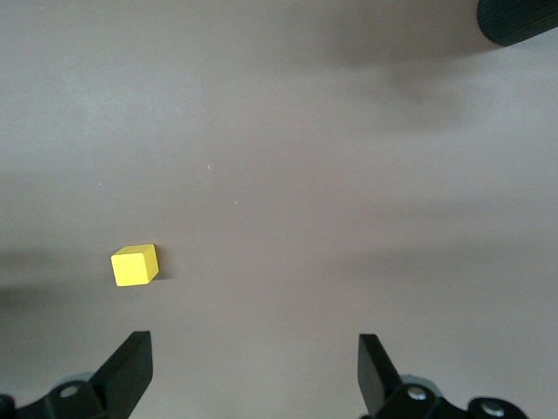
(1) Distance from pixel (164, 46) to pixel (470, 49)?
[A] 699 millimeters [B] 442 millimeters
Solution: [B]
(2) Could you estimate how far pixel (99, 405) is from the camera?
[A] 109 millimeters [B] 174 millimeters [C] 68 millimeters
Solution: [A]
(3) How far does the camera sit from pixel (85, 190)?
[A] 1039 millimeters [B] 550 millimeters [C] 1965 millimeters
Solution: [B]
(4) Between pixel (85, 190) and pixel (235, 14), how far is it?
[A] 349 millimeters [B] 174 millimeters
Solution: [A]
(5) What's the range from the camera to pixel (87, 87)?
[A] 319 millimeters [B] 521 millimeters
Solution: [B]
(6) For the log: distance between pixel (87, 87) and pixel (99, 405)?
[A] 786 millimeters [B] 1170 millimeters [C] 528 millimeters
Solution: [C]
